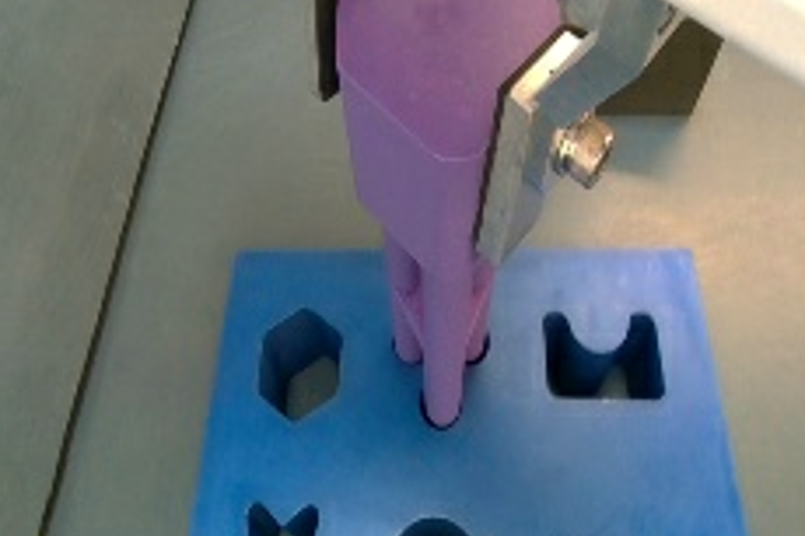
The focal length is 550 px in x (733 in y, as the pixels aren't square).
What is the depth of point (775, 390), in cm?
28.0
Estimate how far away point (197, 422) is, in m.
0.307
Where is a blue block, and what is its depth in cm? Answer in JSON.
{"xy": [544, 474], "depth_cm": 22.9}
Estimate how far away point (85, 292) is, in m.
0.333
